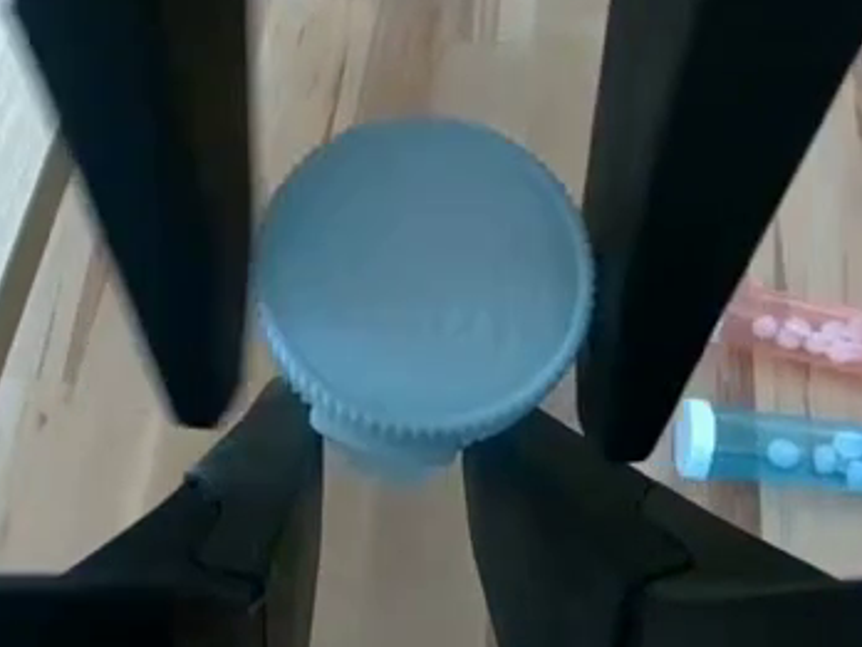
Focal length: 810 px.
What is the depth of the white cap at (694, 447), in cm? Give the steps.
True span: about 2.7 cm
Edge pixels: (694, 400), (694, 479)
Apparent span = 479 - 400 = 79 px
Depth = focal length * true span / apparent span = 810 * 2.7 / 79 = 27.7 cm
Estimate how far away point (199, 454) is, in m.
0.316
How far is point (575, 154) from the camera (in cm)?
34.0
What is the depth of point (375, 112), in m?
0.370
